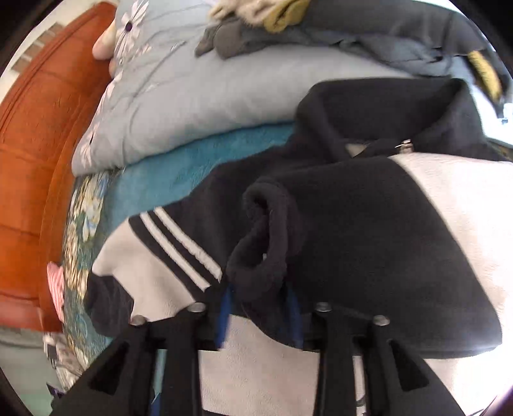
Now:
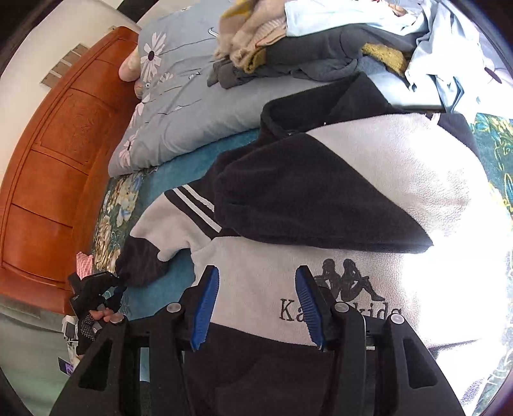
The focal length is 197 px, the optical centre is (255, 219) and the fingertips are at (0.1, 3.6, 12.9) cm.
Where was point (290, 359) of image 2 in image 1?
out of view
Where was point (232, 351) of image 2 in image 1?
out of view
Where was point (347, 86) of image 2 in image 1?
[448, 96]
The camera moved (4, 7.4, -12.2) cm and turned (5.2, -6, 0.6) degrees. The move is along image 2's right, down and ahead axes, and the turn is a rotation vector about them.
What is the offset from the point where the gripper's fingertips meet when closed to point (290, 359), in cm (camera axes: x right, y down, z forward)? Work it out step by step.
In image 1: out of view, so can't triangulate
Depth by eye: about 16.5 cm
Right of the camera: about 3.6 cm
Down from the camera: about 14.5 cm
Offset = (right, down, depth) - fingertips = (3.6, 14.5, 16.5) - (0.1, 3.6, 12.9) = (3.5, 10.9, 3.6) cm
Between the fingers? no
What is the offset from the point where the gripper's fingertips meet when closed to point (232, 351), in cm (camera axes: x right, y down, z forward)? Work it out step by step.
In image 1: out of view, so can't triangulate
Depth by eye: about 20.5 cm
Right of the camera: about -2.9 cm
Down from the camera: about 16.5 cm
Offset = (right, down, depth) - fingertips = (-2.9, 16.5, 20.5) - (0.1, 3.6, 12.9) = (-3.0, 12.9, 7.6) cm
Between the fingers? no
